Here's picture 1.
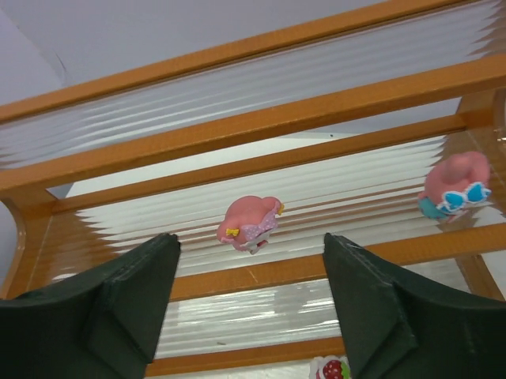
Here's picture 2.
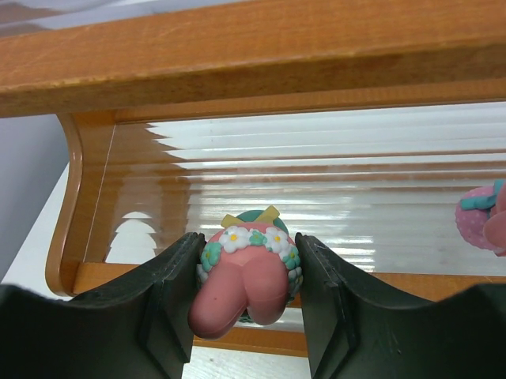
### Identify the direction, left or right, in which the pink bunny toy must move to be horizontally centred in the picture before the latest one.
Left.

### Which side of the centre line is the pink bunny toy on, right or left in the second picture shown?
Right.

